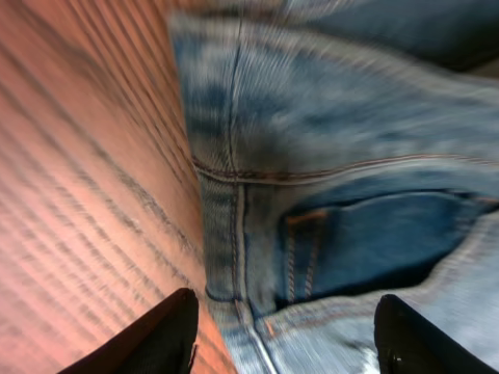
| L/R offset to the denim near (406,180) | right: 1.6 in |
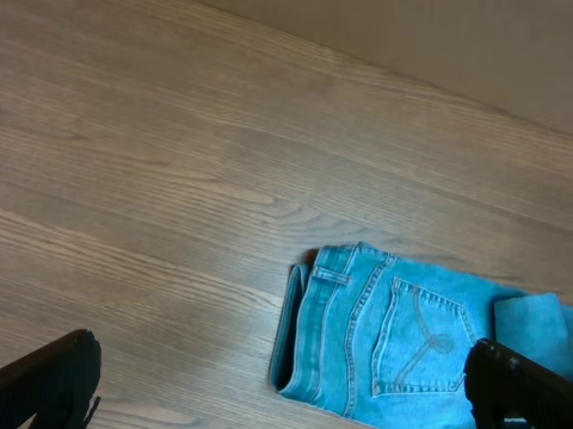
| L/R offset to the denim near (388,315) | right: 5.1 in |
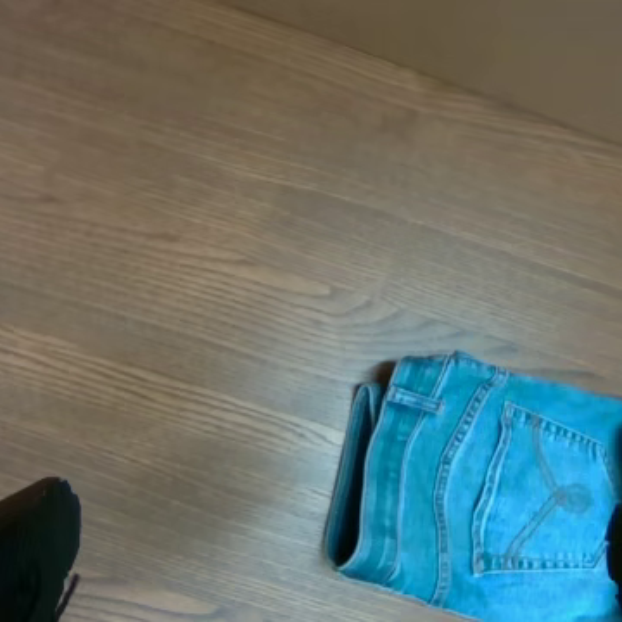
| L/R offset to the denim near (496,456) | right: 5.1 in |
